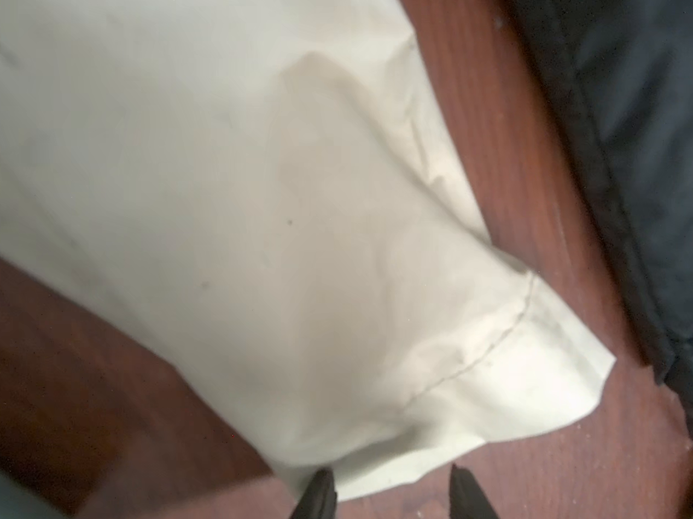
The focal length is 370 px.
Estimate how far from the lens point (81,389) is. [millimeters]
About 89 mm from the camera.
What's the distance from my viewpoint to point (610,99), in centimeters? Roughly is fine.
Estimated at 7 cm.
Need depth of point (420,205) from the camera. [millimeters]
That's 83 mm.
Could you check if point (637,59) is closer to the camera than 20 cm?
yes
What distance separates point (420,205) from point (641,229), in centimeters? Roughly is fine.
Estimated: 6 cm.
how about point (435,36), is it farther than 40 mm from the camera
yes
